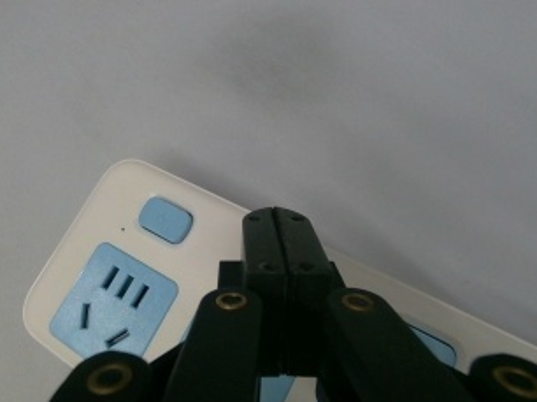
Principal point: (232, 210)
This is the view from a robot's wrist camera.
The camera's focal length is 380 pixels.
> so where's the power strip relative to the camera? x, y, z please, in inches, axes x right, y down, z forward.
-1.3, 0.8, 4.9
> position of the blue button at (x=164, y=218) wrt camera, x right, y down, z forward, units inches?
-0.9, 0.1, 5.0
